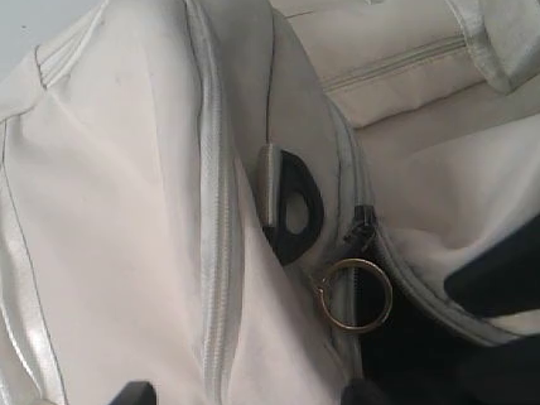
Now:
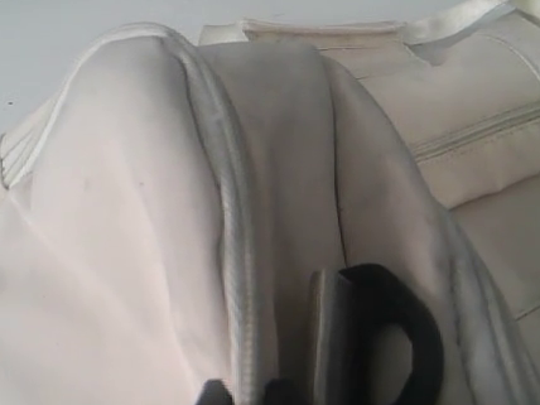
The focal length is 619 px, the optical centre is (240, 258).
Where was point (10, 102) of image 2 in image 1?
[21, 25]
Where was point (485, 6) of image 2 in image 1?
out of view
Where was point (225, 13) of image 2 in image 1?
out of view
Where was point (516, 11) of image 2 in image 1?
out of view
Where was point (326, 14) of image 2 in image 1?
out of view
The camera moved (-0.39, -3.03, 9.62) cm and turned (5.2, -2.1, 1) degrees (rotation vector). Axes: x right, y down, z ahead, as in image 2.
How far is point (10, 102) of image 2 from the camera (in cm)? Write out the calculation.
Same point in image 1: (21, 25)
Lens distortion: small
With the camera's turn undone = (21, 25) rotated by (-5.2, 2.1, -1) degrees = (49, 93)
Parallax in x = 49 - 10 = 39 px
Pixels from centre = 49 - 240 = -191 px
Depth = (focal length * move right - pixels from centre * move ahead) / parallax = (619 * (-0.39) - (-191) * 9.62) / 39 = (-241.41 - (-1837.42)) / 39 = 1596.01 / 39 = 40.9 cm
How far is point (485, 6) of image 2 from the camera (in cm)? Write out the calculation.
Same point in image 1: out of view, so can't triangulate
Estimated depth ~ 42.1 cm
